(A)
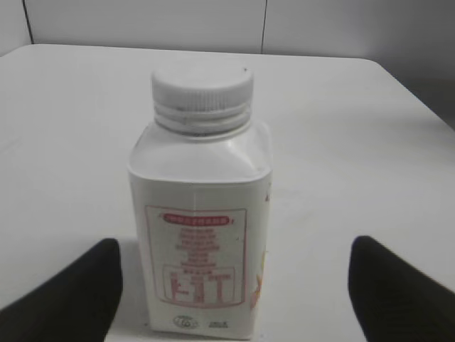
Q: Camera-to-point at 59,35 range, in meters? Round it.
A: 0.64
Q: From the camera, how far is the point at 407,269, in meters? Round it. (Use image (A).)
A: 0.09
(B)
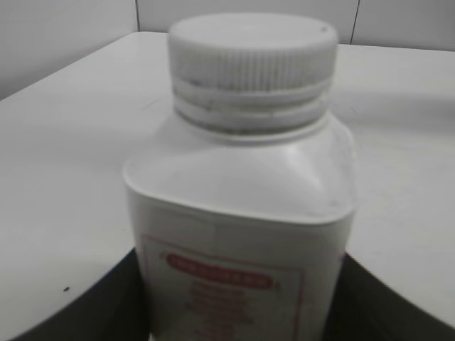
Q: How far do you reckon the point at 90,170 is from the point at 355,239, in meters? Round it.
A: 0.20
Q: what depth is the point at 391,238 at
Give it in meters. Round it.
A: 0.22
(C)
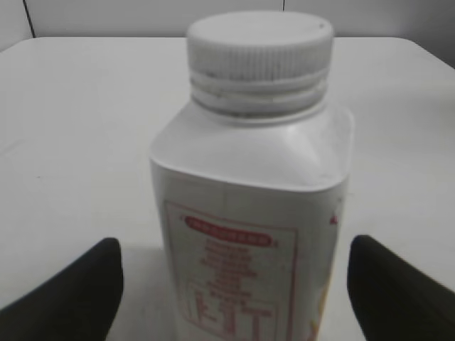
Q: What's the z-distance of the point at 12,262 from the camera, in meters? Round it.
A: 0.19
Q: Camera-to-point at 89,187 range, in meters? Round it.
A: 0.25
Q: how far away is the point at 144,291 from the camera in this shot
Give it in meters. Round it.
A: 0.18
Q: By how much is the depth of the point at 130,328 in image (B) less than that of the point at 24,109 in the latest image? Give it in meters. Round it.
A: 0.27
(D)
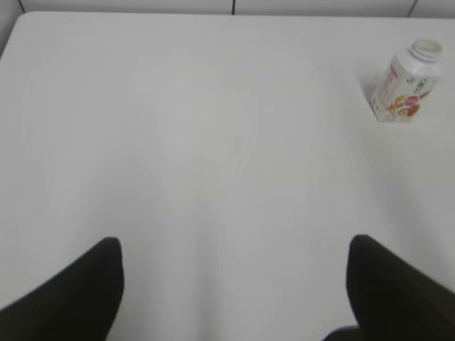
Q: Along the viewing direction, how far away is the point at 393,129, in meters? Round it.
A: 0.44
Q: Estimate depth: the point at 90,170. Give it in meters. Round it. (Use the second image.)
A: 0.27
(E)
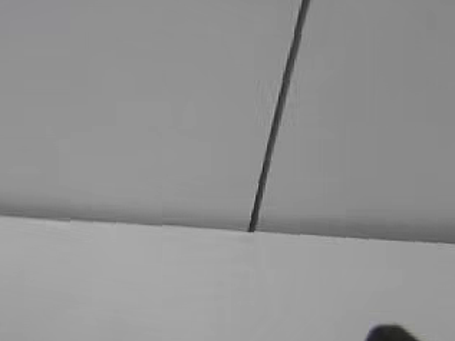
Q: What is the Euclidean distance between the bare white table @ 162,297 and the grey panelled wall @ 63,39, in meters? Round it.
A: 0.19
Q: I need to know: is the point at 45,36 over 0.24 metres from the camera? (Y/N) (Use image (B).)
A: Y
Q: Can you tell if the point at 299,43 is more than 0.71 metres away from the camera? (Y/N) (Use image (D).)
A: N
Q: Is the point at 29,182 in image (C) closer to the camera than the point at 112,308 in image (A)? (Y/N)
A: N
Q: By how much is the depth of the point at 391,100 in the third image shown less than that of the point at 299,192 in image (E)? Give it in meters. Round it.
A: 0.21
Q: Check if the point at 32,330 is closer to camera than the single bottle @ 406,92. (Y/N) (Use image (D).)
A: Y
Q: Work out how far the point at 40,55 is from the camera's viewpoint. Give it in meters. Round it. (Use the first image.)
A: 0.53
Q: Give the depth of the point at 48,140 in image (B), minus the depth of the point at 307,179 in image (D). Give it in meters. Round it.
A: -0.09
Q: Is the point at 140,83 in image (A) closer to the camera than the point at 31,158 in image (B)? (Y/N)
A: N
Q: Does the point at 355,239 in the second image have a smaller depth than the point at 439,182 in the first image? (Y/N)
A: Y
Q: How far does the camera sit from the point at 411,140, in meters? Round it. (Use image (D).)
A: 0.43
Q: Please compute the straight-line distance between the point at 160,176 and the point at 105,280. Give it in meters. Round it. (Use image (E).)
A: 0.10
